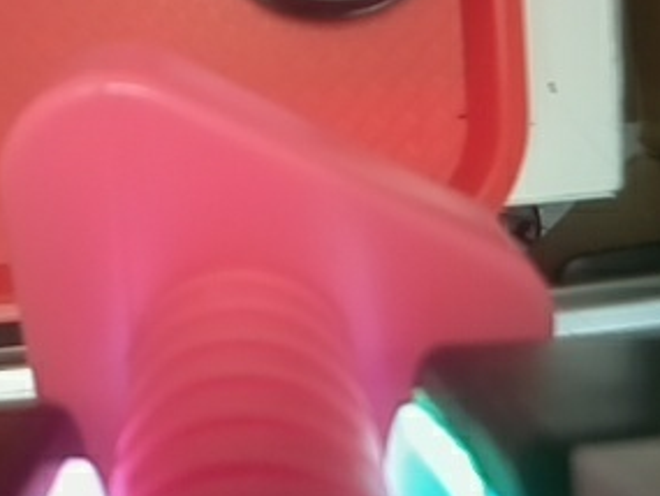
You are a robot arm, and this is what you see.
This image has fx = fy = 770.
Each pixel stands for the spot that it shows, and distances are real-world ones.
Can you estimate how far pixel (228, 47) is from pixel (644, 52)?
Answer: About 15.8 cm.
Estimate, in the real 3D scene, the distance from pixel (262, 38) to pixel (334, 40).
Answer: Looks like 2.5 cm.
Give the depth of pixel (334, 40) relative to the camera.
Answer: It's about 25.9 cm away.
